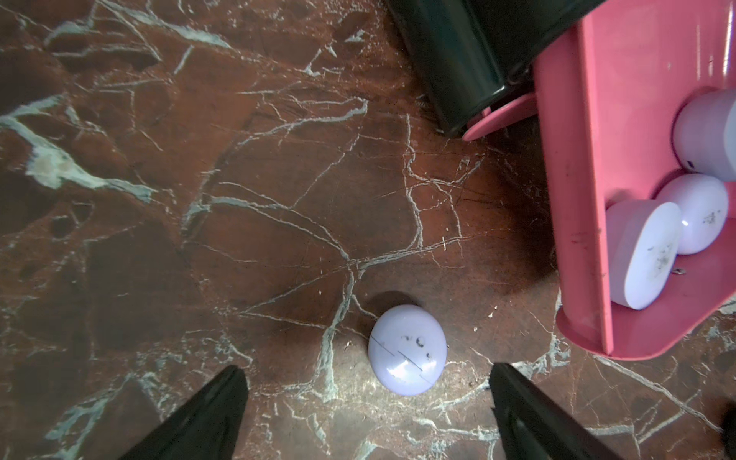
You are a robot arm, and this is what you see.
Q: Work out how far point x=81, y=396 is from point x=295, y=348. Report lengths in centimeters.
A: It's about 11.4 centimeters.
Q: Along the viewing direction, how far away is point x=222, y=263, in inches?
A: Estimated at 6.3 inches.
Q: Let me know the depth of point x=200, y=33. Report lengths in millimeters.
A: Looks like 171 millimeters.
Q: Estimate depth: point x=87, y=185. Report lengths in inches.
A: Close to 5.9 inches.
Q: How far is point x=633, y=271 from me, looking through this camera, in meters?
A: Somewhere near 0.138 meters.
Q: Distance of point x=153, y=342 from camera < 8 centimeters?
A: No
